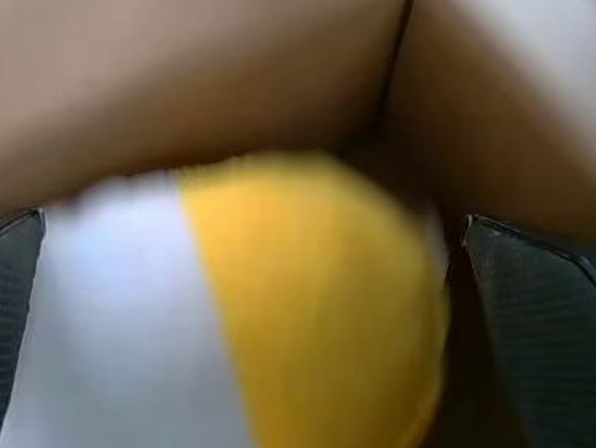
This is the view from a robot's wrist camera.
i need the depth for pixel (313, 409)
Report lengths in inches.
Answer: About 4 inches.
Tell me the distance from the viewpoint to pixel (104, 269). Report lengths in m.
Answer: It's about 0.10 meters away.
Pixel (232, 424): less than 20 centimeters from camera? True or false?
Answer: true
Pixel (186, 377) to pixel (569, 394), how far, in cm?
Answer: My estimate is 5 centimeters.
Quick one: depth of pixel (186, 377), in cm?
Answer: 10 centimeters from the camera.
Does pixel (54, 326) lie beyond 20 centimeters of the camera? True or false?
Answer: false
